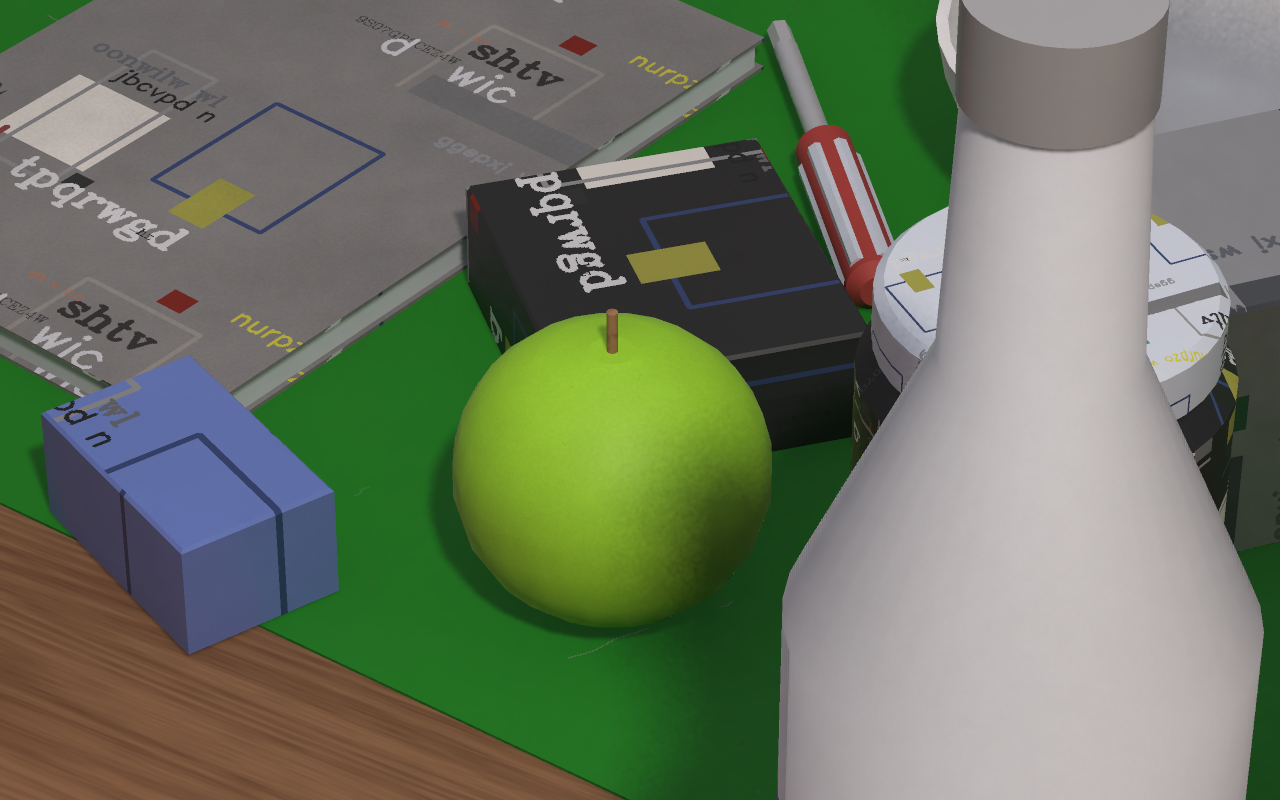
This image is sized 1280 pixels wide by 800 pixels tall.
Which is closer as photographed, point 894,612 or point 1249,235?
point 894,612

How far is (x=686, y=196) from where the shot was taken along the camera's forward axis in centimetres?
109.0

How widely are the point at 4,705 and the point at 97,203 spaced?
0.586ft

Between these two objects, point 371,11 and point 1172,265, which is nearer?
point 1172,265

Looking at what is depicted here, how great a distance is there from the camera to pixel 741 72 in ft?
3.890

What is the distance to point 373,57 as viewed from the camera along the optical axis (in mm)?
1177

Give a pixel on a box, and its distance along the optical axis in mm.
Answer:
[190, 503], 994 mm

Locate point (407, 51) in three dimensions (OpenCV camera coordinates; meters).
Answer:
(-0.060, -0.090, 1.179)

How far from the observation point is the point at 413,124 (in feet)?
3.778

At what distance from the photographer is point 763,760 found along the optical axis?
3.185 ft

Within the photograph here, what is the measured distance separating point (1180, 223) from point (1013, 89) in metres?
0.374

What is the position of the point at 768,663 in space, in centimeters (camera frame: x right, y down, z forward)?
(2.8, 5.8, 99.7)

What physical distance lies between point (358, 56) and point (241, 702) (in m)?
0.246

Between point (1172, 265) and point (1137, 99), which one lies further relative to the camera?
point (1172, 265)

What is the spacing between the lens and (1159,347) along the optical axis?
2.777 ft

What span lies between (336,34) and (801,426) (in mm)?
202

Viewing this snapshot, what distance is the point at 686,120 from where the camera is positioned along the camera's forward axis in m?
1.171

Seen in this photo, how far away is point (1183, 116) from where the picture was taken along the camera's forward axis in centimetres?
116.4
